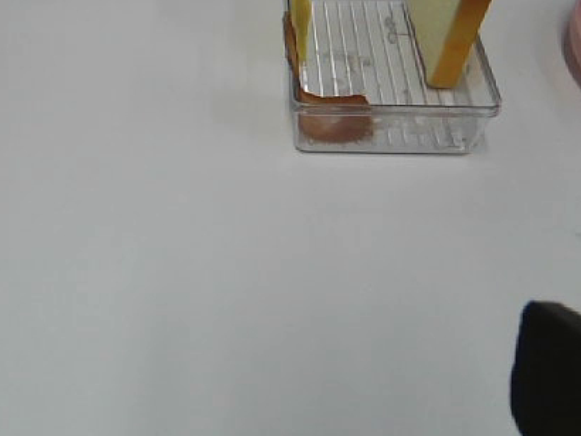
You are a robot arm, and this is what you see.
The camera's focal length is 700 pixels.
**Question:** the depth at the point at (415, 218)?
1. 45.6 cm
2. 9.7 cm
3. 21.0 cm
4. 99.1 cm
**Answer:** 1.

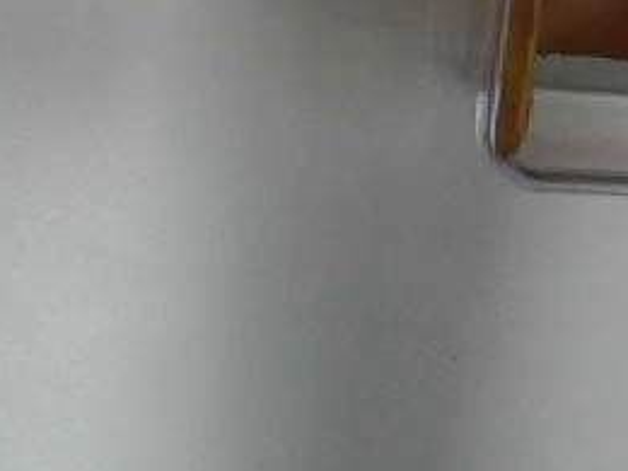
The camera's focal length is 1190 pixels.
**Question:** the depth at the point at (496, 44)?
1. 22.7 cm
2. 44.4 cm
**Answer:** 1.

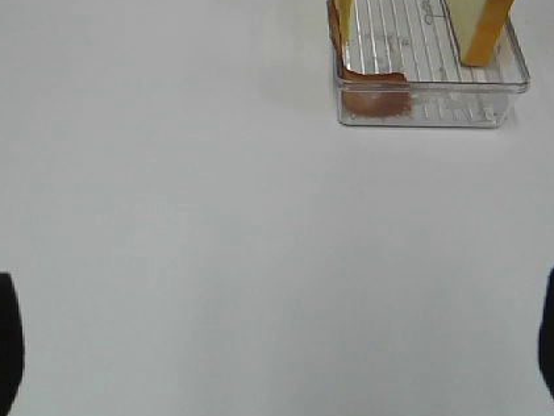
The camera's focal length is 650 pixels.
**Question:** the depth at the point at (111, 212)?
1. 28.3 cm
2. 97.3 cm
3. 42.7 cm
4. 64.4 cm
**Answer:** 3.

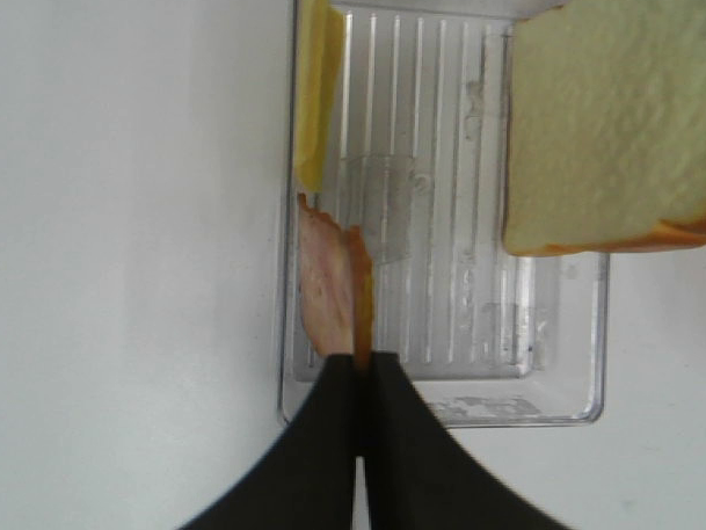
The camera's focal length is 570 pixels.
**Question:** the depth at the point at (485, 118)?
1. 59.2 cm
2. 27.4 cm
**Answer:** 2.

